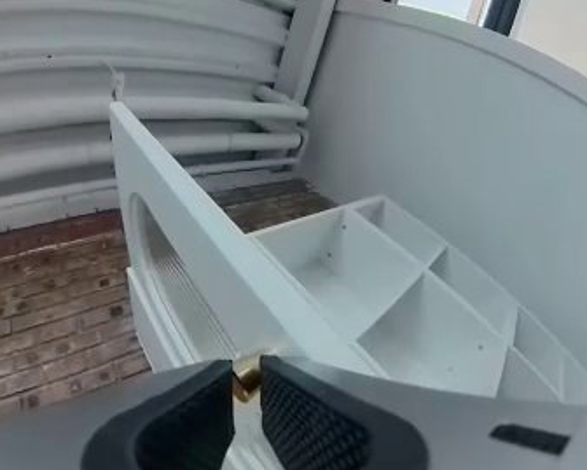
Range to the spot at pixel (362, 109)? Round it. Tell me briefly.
Depth: 137 centimeters.
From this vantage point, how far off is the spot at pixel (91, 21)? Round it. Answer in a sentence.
The camera is 68 centimeters from the spot at pixel (91, 21).
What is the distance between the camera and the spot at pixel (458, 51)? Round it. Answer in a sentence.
I'd say 98 centimeters.
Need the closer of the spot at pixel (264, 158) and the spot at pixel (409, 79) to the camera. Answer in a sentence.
It looks like the spot at pixel (409, 79) is nearer.
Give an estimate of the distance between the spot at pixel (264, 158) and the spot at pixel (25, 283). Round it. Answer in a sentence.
They're about 128 centimeters apart.
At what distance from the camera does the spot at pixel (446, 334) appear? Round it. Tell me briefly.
74 centimeters.
